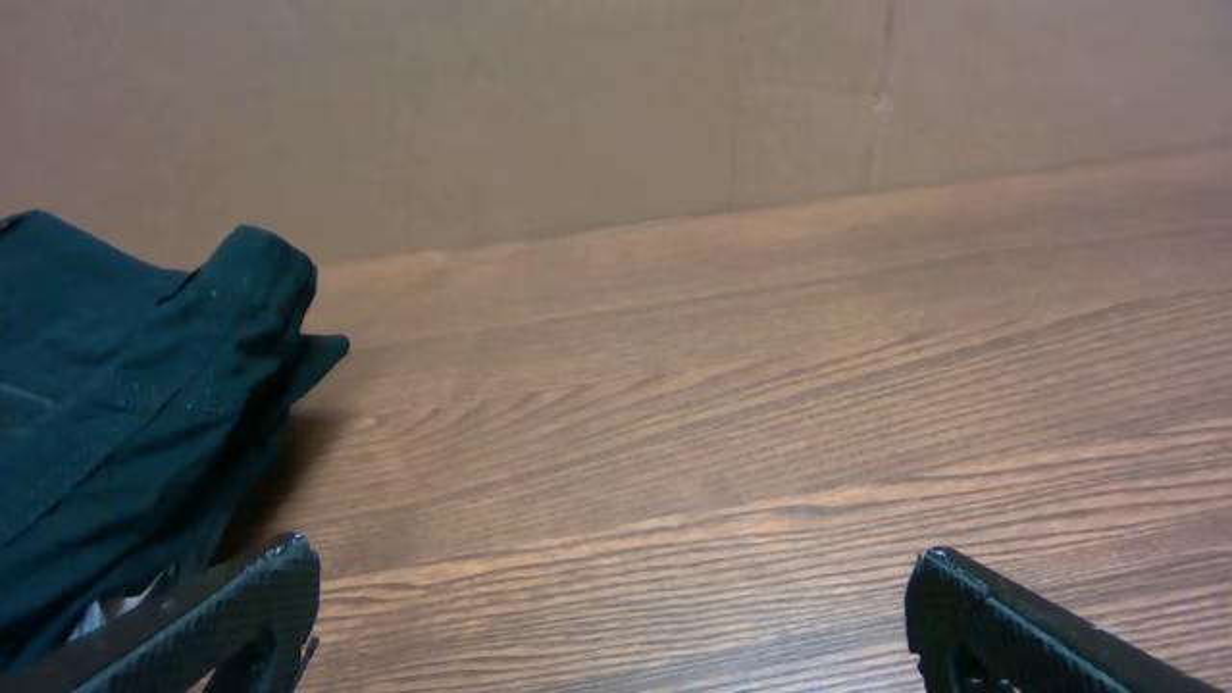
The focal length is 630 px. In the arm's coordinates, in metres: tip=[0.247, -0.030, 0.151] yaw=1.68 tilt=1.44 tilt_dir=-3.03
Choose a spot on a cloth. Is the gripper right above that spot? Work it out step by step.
Cloth: pixel (160, 362)
Spot straight below the gripper: below the image
Gap right in the image ≈ -0.194 m
Gap up in the image ≈ 0.152 m
Image right, in the arm's axes = (cos(yaw), sin(yaw)) = (cos(1.68), sin(1.68)) = (-0.109, 0.994)
Image up, in the arm's axes = (-sin(yaw), cos(yaw)) = (-0.994, -0.109)
Move = gap right * image right + gap up * image up = -0.194 * (-0.109, 0.994) + 0.152 * (-0.994, -0.109) = (-0.130, -0.209) m
Target = tip + move = (0.247, -0.030) + (-0.130, -0.209) = (0.117, -0.239) m
Length of the move = sqrt((-0.130)^2 + (-0.209)^2) = 0.246 m
Lined up (within 0.02 m)? 0.246 >= 0.02, so no
